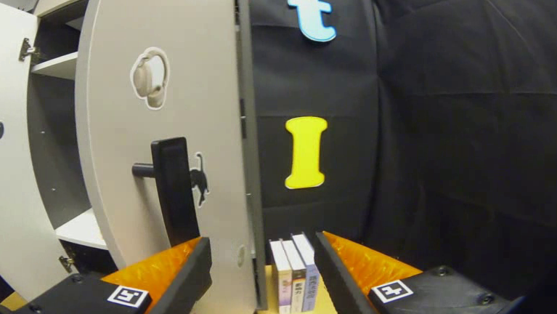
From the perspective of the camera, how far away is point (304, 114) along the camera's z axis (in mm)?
825

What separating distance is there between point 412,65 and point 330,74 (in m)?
0.34

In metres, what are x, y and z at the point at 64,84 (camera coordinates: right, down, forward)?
(-0.569, -0.201, 0.390)

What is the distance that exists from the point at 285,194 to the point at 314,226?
0.22 meters

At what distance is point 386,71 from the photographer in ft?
2.84

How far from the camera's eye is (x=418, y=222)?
74.9 centimetres

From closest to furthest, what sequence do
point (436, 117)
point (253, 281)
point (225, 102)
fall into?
1. point (225, 102)
2. point (253, 281)
3. point (436, 117)

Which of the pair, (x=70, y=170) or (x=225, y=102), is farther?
(x=70, y=170)

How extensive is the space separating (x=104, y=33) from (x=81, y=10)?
0.47 m

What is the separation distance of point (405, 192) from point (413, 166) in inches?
4.97

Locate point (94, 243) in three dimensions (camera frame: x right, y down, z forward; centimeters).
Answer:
(-38.1, 22.8, 34.6)

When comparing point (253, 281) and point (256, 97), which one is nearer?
point (253, 281)

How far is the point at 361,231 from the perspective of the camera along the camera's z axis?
1.04 metres

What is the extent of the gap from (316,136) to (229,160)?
0.59 metres

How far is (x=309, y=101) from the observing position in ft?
2.71

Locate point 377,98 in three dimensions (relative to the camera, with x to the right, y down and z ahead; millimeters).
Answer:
(441, -279, 930)

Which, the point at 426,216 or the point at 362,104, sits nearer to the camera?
the point at 426,216

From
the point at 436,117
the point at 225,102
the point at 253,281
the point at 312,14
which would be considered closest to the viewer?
the point at 225,102

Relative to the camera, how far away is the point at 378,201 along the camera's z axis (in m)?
0.97

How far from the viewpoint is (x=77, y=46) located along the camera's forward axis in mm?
401

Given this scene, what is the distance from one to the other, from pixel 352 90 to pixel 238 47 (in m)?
0.68

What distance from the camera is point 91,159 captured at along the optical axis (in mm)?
103

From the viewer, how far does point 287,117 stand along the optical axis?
2.637ft
